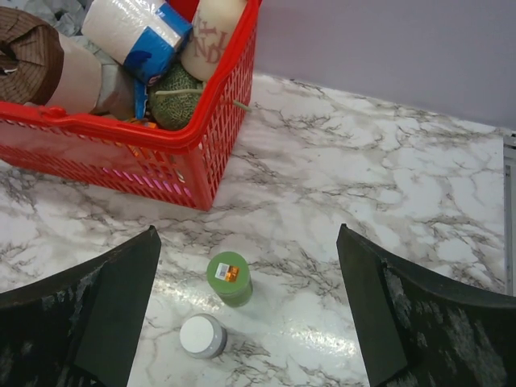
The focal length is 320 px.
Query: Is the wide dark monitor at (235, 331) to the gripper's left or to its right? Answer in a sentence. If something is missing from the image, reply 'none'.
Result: none
Query: At which pixel can you see the green bottle, and how far away, in centimetres? If something is missing from the image, reply 'none'.
Result: (229, 278), 36.3 cm
